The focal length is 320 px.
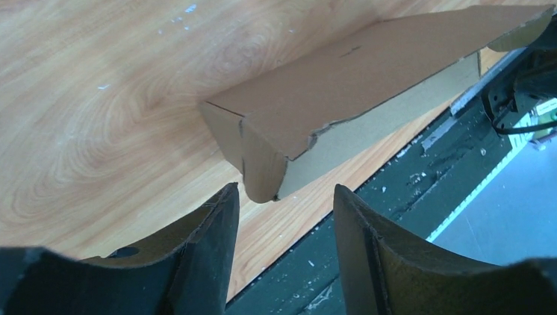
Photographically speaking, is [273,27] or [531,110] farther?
[531,110]

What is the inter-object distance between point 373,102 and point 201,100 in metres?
0.143

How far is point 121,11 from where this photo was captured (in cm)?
20.8

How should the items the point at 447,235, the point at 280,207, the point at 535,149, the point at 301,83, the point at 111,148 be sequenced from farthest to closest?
the point at 535,149 > the point at 447,235 > the point at 280,207 > the point at 111,148 > the point at 301,83

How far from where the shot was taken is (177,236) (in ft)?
0.280

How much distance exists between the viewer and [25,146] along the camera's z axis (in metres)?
0.204

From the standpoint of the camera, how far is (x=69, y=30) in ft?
0.654

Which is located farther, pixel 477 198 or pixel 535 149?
pixel 535 149

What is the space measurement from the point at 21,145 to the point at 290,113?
172mm

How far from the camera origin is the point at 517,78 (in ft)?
1.225

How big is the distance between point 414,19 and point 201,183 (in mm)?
208

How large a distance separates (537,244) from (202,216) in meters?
0.593

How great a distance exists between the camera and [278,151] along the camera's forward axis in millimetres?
128

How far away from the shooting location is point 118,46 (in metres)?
0.212

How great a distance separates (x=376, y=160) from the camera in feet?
1.061

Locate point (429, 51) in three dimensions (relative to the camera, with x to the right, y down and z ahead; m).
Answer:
(0.082, -0.058, 0.171)

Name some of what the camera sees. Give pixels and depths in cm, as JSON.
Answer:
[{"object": "box", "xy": [355, 75], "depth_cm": 17.6}]

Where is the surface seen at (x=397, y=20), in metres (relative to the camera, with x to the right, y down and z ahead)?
(0.098, -0.113, 0.259)
